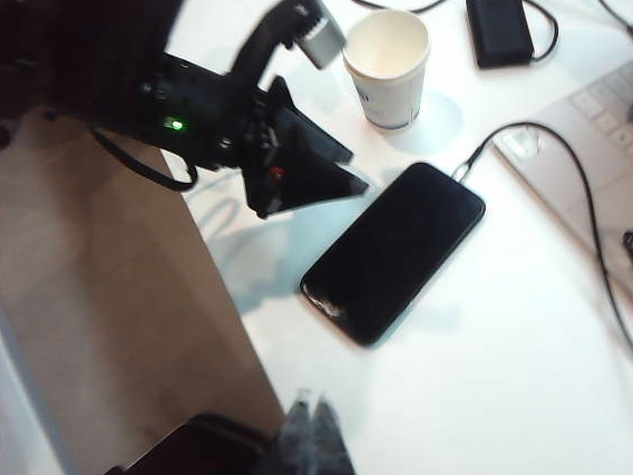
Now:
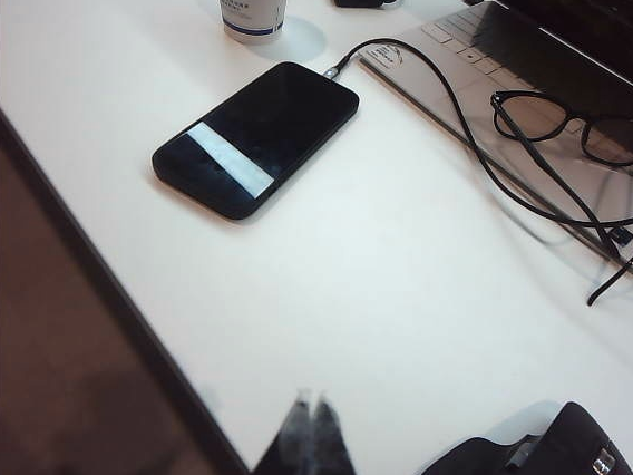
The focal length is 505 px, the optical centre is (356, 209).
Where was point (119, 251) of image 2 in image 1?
[276, 370]
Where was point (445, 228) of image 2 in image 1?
[554, 368]
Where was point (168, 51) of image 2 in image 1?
hidden
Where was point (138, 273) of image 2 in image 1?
[289, 392]
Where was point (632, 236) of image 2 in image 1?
out of view
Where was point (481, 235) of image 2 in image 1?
[592, 381]
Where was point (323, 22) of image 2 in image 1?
[463, 97]
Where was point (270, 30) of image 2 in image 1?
[405, 124]
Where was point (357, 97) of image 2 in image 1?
[483, 203]
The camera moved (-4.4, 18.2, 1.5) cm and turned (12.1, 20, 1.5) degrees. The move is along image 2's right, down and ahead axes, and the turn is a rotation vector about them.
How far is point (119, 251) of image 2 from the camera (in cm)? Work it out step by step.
Same point in image 1: (276, 370)
Lens distortion: small
Corrected for the turn = (276, 370) rotated by (-12.1, -20, -1.5) degrees = (62, 537)
Parallax in y = 537 − 251 = 286 px
Pixels from centre = 537 − 209 = 328 px
Depth = (focal length × move down − pixels from centre × move ahead) ÷ parallax = (505 × 18.2 − 328 × 1.5) ÷ 286 = (9191 − 492) ÷ 286 = 8699 ÷ 286 = 30.4 cm
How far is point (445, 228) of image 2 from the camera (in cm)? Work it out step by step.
Same point in image 1: (554, 368)
Lens distortion: small
Corrected for the turn = (554, 368) rotated by (-12.1, -20, -1.5) degrees = (382, 476)
Parallax in y = 476 − 228 = 248 px
Pixels from centre = 476 − 209 = 267 px
Depth = (focal length × move down − pixels from centre × move ahead) ÷ parallax = (505 × 18.2 − 267 × 1.5) ÷ 248 = (9191 − 400.5) ÷ 248 = 8790.5 ÷ 248 = 35.4 cm
